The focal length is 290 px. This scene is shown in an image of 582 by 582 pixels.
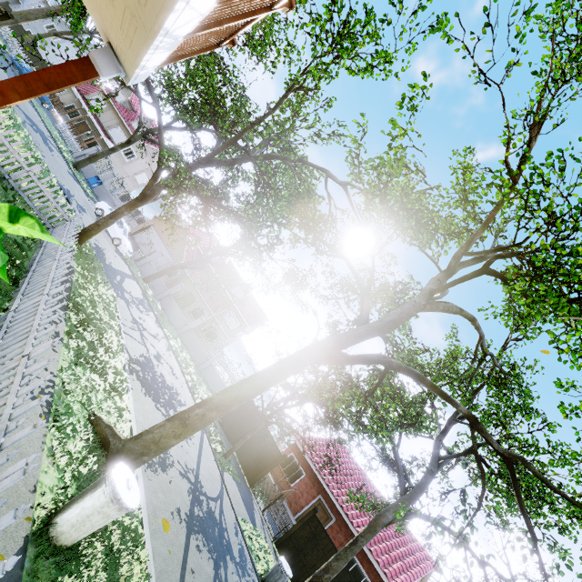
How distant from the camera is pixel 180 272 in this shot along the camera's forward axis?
33781 millimetres

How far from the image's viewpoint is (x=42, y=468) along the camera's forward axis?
169 inches

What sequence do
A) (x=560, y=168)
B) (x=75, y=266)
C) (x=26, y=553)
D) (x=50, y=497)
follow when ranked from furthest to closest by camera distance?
1. (x=75, y=266)
2. (x=560, y=168)
3. (x=50, y=497)
4. (x=26, y=553)

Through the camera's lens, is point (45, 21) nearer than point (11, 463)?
No

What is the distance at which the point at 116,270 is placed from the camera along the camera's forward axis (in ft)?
57.6

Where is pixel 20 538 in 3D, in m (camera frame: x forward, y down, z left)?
(3.44, 2.93, 3.19)

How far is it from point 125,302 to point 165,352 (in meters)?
3.87

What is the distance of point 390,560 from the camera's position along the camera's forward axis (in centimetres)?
1697

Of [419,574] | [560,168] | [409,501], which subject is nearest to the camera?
[560,168]

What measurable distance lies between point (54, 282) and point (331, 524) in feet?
69.2

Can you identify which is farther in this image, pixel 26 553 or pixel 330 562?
pixel 330 562

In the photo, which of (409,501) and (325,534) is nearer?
(409,501)

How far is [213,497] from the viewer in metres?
10.6

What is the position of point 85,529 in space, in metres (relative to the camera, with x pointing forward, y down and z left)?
(3.86, 3.17, 2.72)

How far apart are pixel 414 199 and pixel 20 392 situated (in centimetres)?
1184

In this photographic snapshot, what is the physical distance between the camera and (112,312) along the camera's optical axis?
464 inches

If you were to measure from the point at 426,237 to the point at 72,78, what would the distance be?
12505 millimetres

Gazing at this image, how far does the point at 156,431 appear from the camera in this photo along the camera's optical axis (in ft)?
19.9

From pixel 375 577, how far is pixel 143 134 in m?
36.7

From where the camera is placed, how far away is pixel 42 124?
22969 mm

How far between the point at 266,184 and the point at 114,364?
9811mm

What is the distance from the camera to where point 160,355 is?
15570mm

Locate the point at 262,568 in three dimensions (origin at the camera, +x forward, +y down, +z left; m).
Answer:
(10.80, 10.32, 1.06)
